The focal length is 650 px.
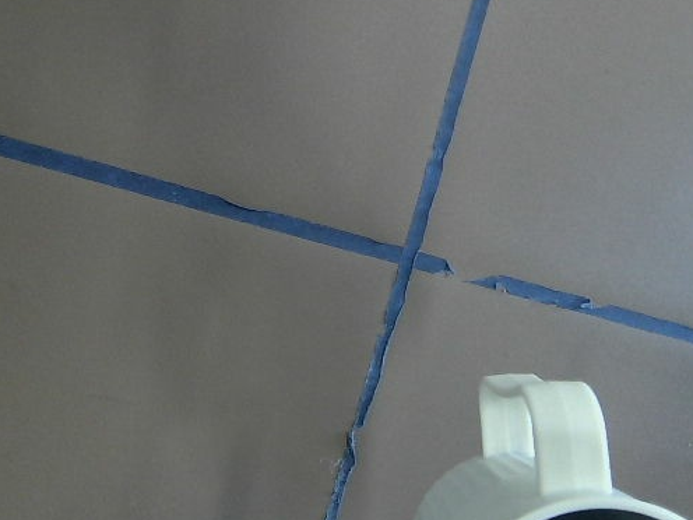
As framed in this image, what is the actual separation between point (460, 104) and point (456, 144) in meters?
0.023

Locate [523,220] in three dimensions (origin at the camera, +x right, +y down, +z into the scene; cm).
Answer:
(10.4, -2.3, 38.7)

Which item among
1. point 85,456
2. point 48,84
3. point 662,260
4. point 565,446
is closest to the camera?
point 565,446

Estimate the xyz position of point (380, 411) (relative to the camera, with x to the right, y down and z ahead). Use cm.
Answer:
(2.0, 8.9, 37.9)

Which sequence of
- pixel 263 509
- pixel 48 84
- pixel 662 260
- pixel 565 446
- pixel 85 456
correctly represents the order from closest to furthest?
pixel 565 446
pixel 48 84
pixel 85 456
pixel 263 509
pixel 662 260

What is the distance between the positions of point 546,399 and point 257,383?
0.187 metres

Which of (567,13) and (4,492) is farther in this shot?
(567,13)

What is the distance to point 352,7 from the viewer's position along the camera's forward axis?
347 millimetres

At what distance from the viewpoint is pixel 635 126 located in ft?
1.309

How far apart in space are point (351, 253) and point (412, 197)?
4.7cm

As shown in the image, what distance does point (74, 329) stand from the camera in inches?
13.03

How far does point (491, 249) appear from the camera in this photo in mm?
384

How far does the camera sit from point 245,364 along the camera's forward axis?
0.356m

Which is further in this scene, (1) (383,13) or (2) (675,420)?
(2) (675,420)

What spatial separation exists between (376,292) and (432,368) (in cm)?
5.8

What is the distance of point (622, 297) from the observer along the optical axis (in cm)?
41.2

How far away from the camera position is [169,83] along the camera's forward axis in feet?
1.077

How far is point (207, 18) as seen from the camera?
12.96 inches

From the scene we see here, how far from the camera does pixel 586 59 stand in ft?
1.264

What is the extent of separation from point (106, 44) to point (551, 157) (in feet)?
0.826

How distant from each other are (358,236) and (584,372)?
17.3cm

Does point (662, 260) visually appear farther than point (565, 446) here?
Yes

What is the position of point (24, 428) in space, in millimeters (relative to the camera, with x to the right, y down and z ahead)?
(-167, 87, 331)
